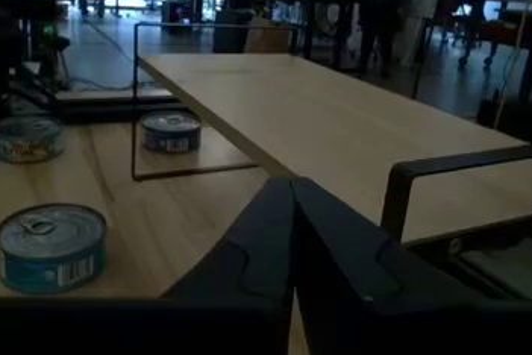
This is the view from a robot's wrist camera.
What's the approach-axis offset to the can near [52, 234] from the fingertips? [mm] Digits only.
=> 232
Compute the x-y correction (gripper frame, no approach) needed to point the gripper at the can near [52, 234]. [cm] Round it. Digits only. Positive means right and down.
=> (-16, 17)
